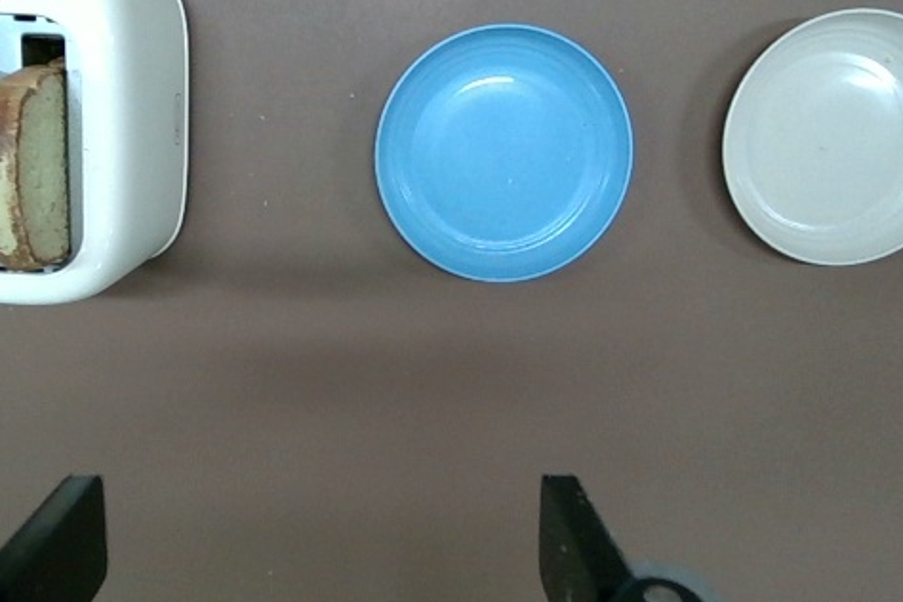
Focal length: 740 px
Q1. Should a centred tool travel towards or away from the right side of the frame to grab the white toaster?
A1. away from

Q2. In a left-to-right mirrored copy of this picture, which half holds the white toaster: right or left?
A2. right

